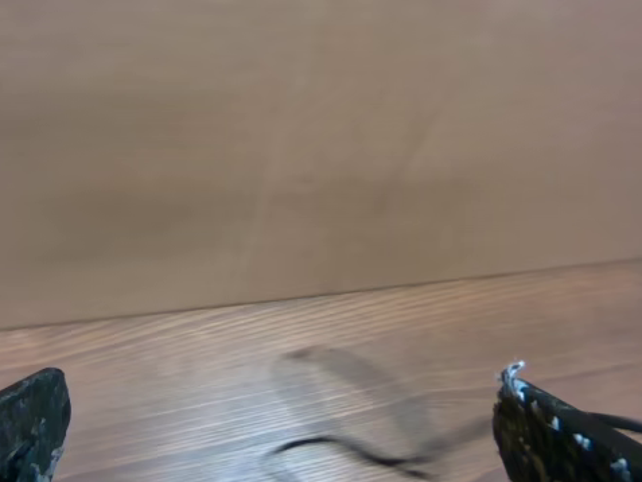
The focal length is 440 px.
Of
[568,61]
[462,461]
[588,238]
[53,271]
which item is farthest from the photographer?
[588,238]

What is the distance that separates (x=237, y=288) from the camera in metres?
0.541

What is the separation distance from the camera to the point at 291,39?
288 mm

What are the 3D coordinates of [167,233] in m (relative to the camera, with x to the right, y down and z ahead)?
(-0.149, -0.007, 0.415)

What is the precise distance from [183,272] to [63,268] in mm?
120

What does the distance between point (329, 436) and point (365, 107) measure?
1.210ft

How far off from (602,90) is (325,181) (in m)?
0.269

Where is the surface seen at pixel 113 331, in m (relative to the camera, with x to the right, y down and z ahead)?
(-0.249, 0.109, 0.506)

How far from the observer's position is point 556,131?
1.491 ft

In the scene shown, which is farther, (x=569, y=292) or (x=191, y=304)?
(x=569, y=292)

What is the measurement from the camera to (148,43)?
26.1cm

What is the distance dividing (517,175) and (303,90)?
295mm

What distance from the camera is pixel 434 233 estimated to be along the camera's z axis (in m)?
0.562

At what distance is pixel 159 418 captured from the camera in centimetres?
46.6

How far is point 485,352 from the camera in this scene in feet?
2.095

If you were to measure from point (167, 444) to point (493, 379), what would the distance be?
432mm

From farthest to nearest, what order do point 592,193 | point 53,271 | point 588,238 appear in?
point 588,238 → point 592,193 → point 53,271

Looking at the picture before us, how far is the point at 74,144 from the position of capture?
0.304 m

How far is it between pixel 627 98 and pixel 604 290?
45.1 centimetres

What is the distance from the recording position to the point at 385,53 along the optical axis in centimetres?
31.8

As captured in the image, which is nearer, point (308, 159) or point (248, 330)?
point (308, 159)

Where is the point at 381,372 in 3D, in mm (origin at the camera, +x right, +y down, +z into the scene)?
(78, 171, 576)
